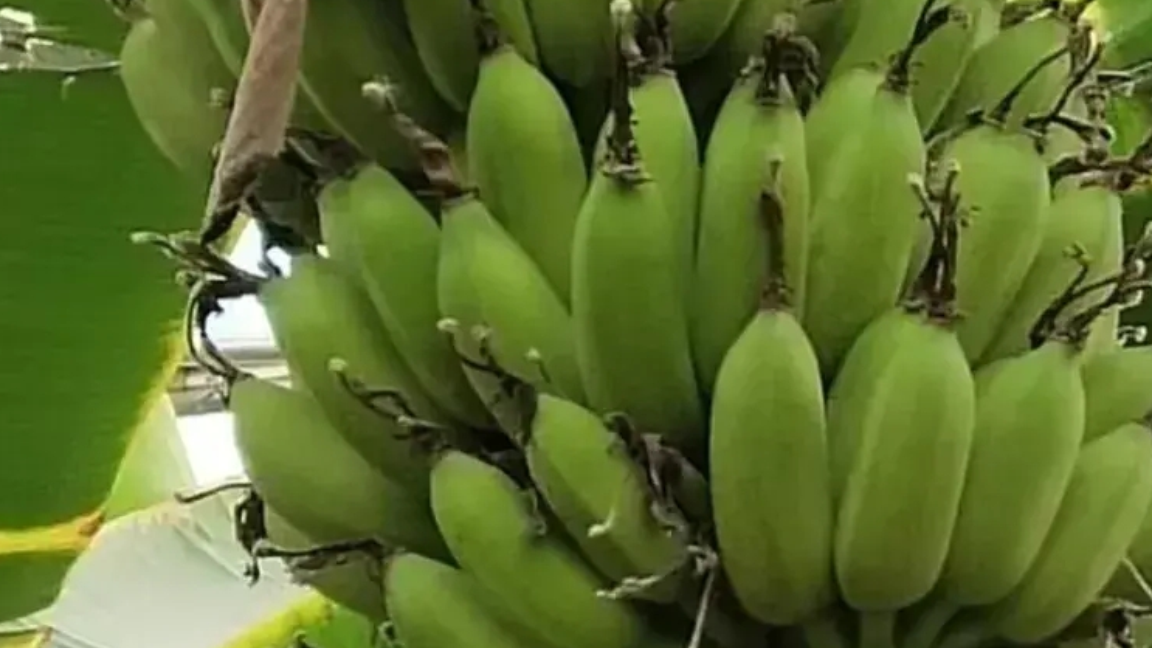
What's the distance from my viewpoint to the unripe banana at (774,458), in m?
1.108 m.

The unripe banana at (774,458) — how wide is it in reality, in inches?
1.3 in.

